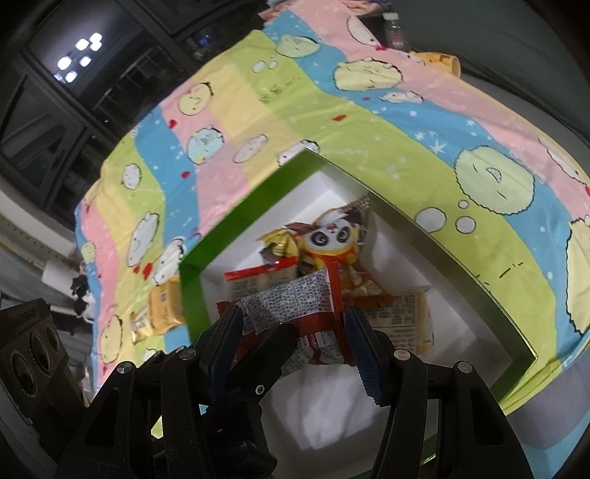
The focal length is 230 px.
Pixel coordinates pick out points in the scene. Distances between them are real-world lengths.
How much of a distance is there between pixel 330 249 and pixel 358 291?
0.127 ft

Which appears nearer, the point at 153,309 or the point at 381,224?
the point at 381,224

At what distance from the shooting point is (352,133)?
31.1cm

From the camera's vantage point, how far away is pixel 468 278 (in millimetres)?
101

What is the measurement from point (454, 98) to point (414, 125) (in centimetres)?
14.7

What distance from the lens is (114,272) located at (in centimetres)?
52.9

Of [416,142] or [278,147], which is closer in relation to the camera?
[416,142]

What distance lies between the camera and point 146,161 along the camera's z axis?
50.0cm

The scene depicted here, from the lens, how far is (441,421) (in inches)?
1.93

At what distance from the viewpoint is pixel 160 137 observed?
1.589 ft

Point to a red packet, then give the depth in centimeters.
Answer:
[317,312], 12.5 centimeters

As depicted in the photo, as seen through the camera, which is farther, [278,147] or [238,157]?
[238,157]

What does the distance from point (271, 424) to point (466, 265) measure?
236 millimetres

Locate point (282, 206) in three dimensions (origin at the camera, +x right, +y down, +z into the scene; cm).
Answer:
(-1.3, -5.3, 26.1)

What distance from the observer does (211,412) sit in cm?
6.6

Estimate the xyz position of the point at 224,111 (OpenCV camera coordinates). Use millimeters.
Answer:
(-172, -350, 471)

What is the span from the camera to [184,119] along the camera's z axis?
1.560 feet

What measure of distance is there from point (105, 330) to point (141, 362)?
0.821ft
